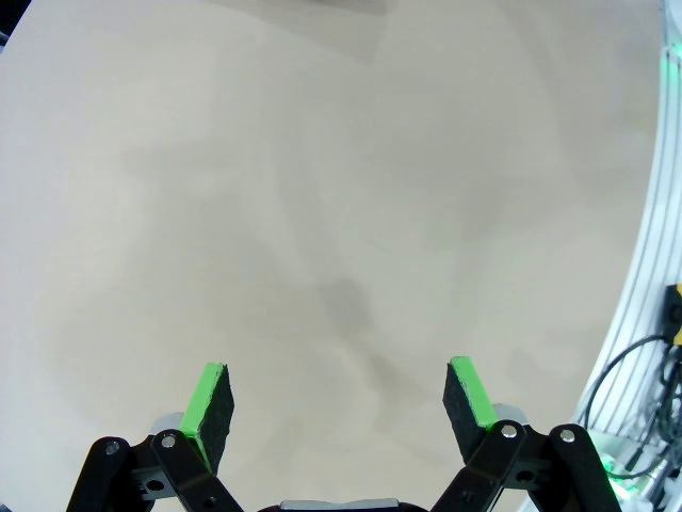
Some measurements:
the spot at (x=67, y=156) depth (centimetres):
23
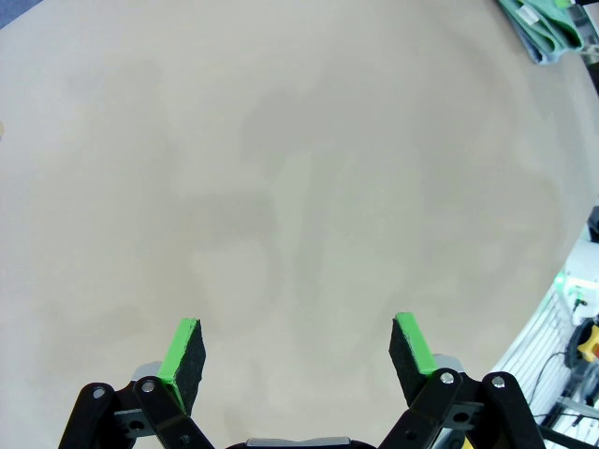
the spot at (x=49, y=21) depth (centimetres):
19
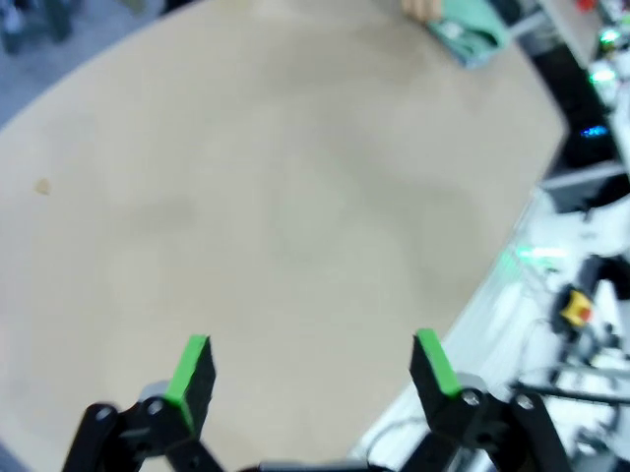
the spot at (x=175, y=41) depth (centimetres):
37
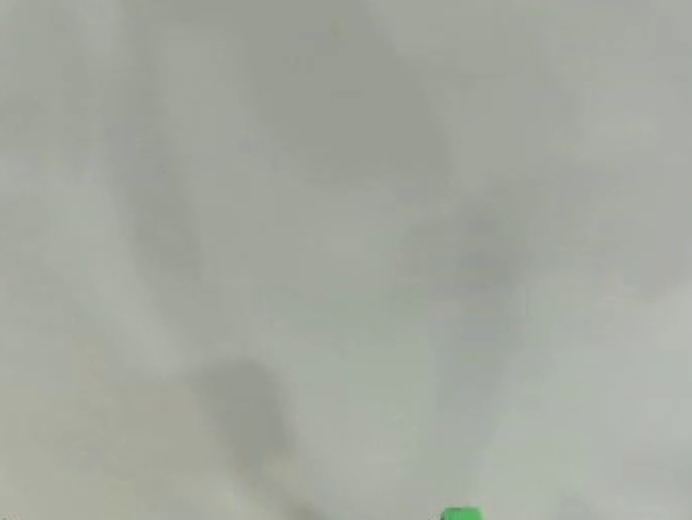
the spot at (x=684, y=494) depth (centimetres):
26
